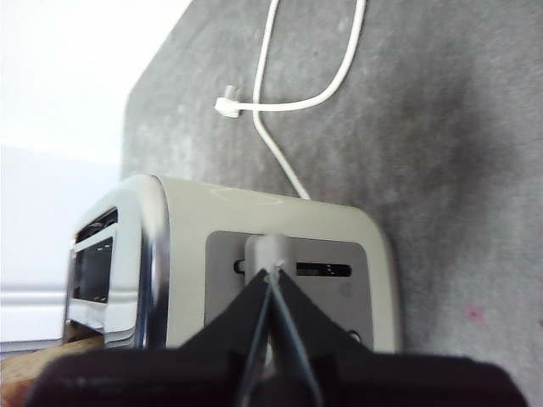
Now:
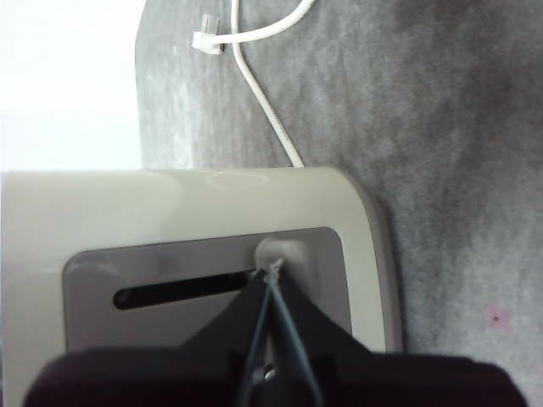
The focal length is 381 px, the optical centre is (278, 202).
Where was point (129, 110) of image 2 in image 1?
[107, 156]
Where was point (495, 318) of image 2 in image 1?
[473, 314]
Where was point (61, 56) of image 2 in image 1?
[51, 98]
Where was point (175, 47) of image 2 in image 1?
[181, 106]
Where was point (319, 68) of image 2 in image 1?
[336, 137]
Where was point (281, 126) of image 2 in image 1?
[296, 177]
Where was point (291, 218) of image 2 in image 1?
[335, 234]
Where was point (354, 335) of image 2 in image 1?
[374, 325]
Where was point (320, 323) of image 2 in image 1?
on the gripper
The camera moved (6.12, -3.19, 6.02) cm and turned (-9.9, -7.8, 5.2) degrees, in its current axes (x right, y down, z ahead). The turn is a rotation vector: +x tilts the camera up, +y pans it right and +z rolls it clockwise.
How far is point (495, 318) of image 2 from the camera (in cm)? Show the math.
Same point in image 1: (473, 314)
Lens distortion: small
Without the rotation = (473, 314) rotated by (9.9, 7.8, -5.2) degrees = (543, 230)
Shift in y = 230 − 318 = -88 px
Pixels from centre = 230 − 202 = 28 px
Depth = (focal length × move down − pixels from centre × move ahead) / shift = (381 × (-3.19) − 28 × 6.02) / (-88) = (-1215.39 − 168.56) / (-88) = -1383.95 / (-88) = 15.7 cm
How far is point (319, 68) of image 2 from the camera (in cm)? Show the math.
Same point in image 1: (336, 137)
Lens distortion: small
Without the rotation = (336, 137) rotated by (9.9, 7.8, -5.2) degrees = (385, 55)
Shift in x = 385 − 319 = 66 px
Pixels from centre = 385 − 278 = 107 px
Depth = (focal length × move right − pixels from centre × move ahead) / shift = (381 × 6.12 − 107 × 6.02) / 66 = (2331.72 − 644.14) / 66 = 1687.58 / 66 = 25.6 cm
